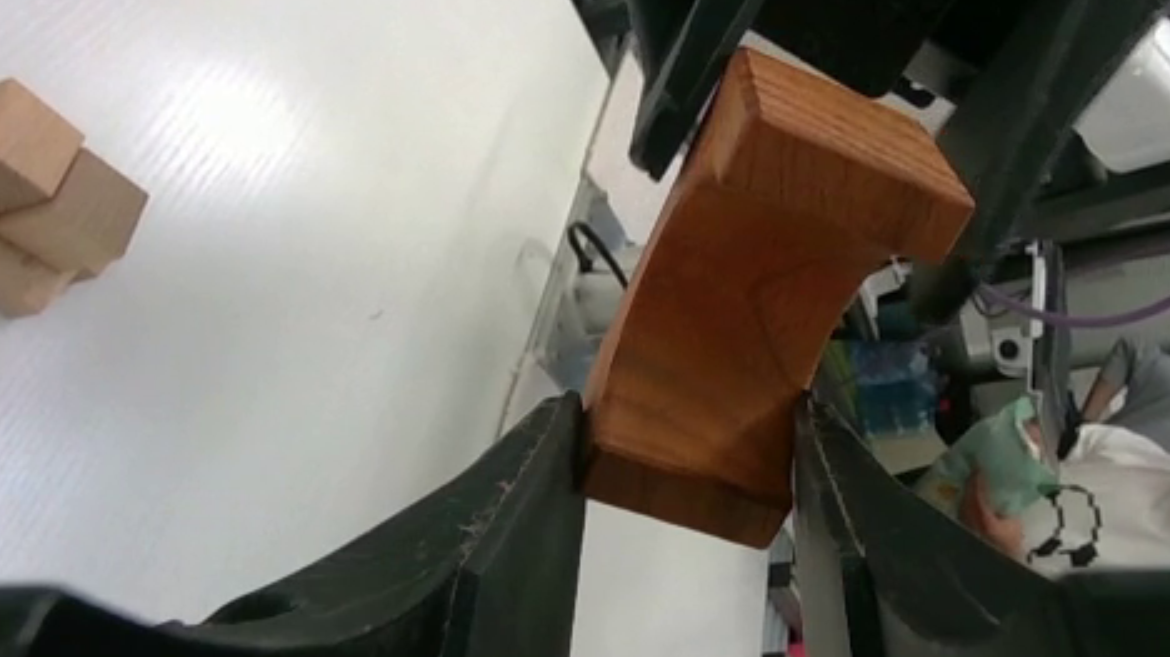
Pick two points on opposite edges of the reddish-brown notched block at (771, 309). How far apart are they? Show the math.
True span: about 6.4 cm
Edges: (673, 524), (868, 99)
Span in pixels = sqrt((868 - 673)^2 + (524 - 99)^2) = 468 px
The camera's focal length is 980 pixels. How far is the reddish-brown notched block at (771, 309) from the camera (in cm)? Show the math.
Depth = focal length * true span / span in pixels = 980 * 6.4 / 468 = 13.4 cm
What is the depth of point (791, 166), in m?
0.111
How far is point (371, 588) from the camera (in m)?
0.076
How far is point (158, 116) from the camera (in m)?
0.425
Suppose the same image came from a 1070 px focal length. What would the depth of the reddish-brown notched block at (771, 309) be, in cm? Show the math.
Depth = focal length * true span / span in pixels = 1070 * 6.4 / 468 = 14.6 cm
